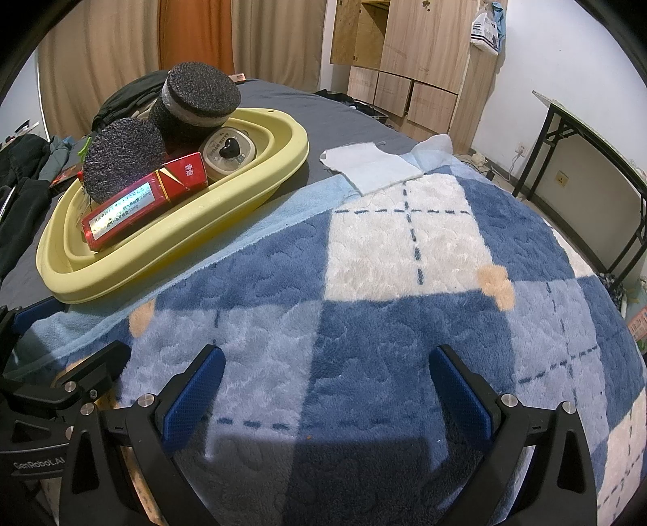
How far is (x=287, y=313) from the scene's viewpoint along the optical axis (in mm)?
131

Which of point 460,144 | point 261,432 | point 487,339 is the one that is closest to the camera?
point 261,432

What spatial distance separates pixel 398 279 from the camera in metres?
0.146

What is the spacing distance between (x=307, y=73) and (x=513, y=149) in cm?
173.8

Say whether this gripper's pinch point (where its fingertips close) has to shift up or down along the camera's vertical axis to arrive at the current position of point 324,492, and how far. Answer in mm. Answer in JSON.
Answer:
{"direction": "down", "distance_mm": 53}

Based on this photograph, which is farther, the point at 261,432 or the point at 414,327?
the point at 414,327

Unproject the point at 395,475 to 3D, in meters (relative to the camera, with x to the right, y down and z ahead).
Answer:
(0.030, 0.084, 0.080)

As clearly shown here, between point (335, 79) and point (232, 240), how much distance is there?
2361mm

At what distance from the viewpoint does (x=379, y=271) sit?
0.150 metres

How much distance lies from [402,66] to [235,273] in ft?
6.616

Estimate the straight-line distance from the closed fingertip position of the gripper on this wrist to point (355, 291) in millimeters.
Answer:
34

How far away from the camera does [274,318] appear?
0.129 m

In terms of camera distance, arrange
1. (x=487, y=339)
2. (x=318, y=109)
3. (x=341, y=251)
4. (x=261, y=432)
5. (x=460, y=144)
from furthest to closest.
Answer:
(x=460, y=144)
(x=318, y=109)
(x=341, y=251)
(x=487, y=339)
(x=261, y=432)

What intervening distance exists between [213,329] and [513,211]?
271mm

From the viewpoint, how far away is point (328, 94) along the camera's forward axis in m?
1.802

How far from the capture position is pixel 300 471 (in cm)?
8.2

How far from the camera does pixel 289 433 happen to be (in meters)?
0.093

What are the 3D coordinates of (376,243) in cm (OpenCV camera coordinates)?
(3.4, -2.1, 16.4)

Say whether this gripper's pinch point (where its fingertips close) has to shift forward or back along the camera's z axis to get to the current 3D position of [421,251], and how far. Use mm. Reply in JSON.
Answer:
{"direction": "forward", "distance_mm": 29}

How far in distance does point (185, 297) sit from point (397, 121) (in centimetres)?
203.0

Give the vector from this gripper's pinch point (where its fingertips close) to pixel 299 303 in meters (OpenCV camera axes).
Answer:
(-0.015, -0.021, 0.006)

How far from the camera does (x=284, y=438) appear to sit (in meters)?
0.092

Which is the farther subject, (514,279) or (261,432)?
(514,279)

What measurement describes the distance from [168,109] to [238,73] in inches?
73.29

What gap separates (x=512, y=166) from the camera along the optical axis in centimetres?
140.0

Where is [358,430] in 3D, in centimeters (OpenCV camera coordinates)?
(1.4, 6.6, 9.4)

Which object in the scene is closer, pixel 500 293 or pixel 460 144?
pixel 500 293
